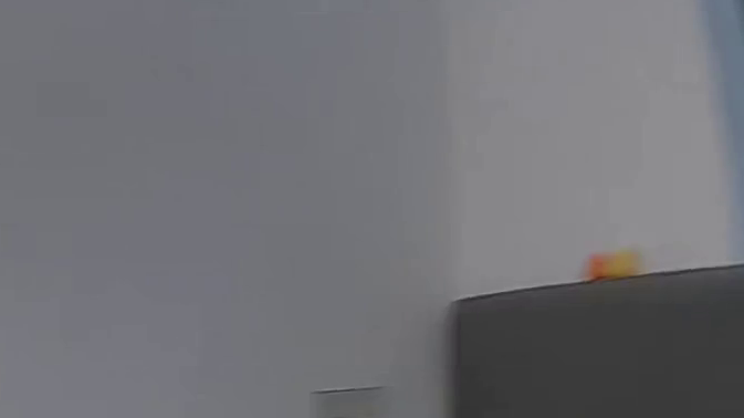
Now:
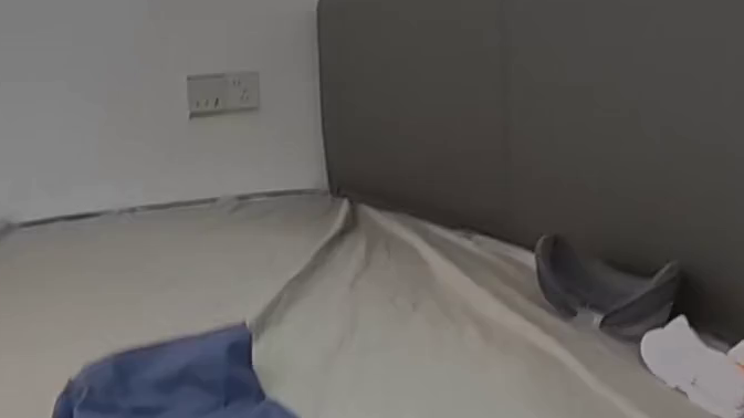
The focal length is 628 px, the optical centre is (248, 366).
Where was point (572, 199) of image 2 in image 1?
out of view
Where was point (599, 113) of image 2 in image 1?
out of view
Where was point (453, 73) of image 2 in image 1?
out of view
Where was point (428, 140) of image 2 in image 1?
out of view
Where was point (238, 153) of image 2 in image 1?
out of view
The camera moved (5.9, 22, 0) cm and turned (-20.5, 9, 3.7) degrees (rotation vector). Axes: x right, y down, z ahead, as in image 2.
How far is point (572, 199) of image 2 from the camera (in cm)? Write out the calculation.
Same point in image 1: out of view, so can't triangulate
Depth ≈ 73.8 cm
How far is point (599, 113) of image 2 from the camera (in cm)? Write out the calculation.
Same point in image 1: out of view, so can't triangulate
Depth ≈ 65.3 cm
